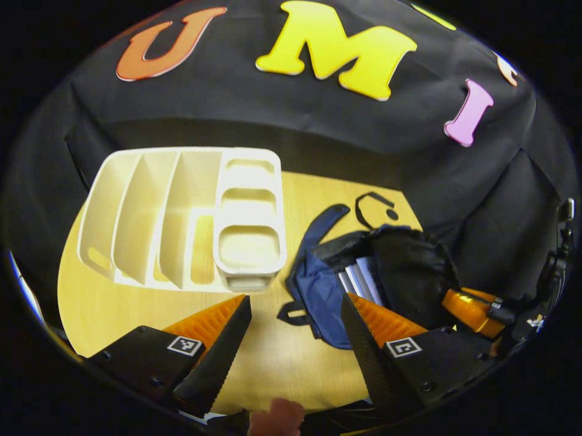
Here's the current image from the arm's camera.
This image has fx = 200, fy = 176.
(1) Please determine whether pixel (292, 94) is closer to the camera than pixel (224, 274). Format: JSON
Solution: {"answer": false}
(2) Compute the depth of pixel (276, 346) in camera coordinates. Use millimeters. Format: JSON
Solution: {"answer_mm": 285}
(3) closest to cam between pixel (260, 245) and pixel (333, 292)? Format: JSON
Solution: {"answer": "pixel (260, 245)"}
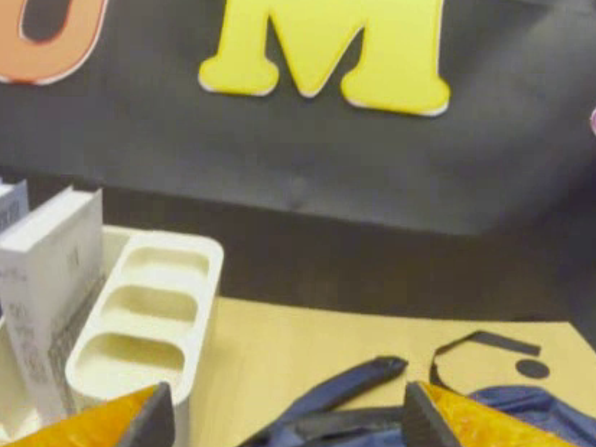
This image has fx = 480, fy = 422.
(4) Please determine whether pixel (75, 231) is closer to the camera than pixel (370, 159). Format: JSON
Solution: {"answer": true}
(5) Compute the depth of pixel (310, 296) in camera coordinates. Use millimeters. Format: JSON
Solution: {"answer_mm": 755}
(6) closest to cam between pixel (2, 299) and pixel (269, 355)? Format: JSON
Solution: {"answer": "pixel (2, 299)"}
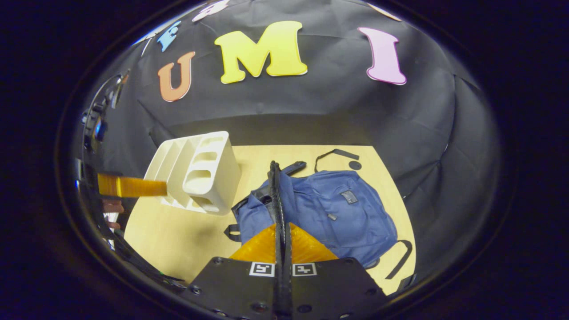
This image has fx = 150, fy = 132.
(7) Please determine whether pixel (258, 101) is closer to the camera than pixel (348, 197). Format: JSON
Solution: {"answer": false}
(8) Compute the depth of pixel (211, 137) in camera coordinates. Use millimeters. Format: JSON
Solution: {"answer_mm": 448}
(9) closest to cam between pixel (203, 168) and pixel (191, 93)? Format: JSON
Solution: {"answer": "pixel (203, 168)"}
